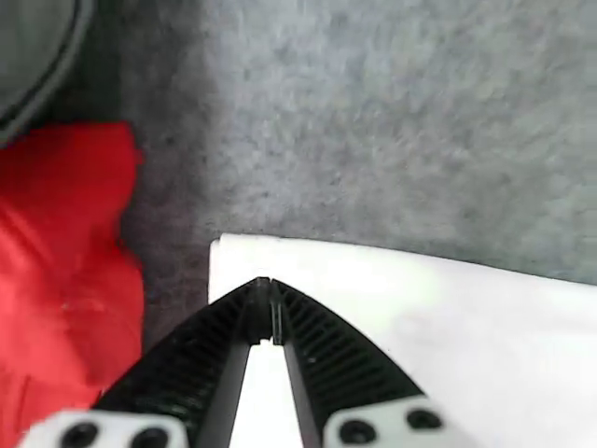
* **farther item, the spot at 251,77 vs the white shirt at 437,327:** white shirt at 437,327
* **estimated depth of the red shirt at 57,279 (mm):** 94
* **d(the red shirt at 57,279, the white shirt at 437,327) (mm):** 125
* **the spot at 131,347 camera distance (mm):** 124
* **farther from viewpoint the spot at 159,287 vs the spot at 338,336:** spot at 159,287
